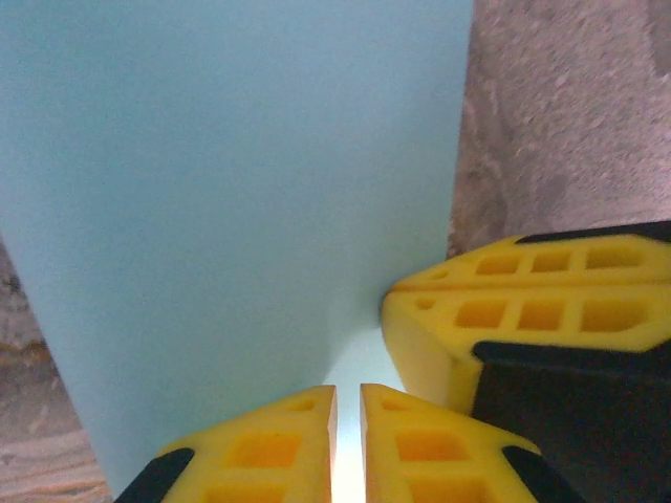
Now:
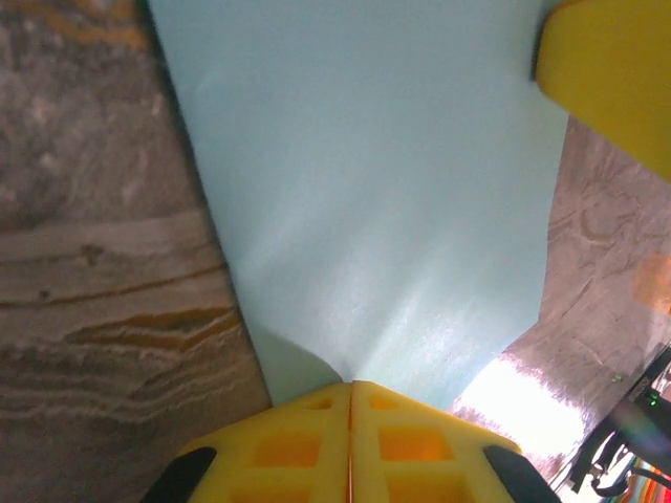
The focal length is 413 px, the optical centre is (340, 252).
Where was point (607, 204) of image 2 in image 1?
hidden
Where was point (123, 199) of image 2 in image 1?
[30, 430]
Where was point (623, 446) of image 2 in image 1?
out of view
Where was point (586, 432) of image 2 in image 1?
out of view
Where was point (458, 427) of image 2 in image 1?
on the gripper
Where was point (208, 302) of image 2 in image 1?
[91, 477]
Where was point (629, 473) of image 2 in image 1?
out of view
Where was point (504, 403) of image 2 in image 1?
out of view
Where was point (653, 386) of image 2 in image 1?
out of view
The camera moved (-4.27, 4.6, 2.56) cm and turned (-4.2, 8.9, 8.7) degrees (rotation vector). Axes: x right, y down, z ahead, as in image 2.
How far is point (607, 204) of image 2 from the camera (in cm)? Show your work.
In image 1: hidden, so can't triangulate
Depth by eye ≈ 15.3 cm
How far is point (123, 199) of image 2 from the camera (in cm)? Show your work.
In image 1: (30, 430)
Lens distortion: small
With the camera's turn undone = (30, 430) rotated by (4.2, -8.9, -8.7) degrees = (-37, 470)
Shift in y = 470 - 199 = 271 px
Pixels from centre = 470 - 252 = 218 px
Depth = (focal length * move down - pixels from centre * move ahead) / shift = (413 * 4.6 - 218 * 2.56) / 271 = (1899.8 - 558.08) / 271 = 1341.72 / 271 = 5.0 cm
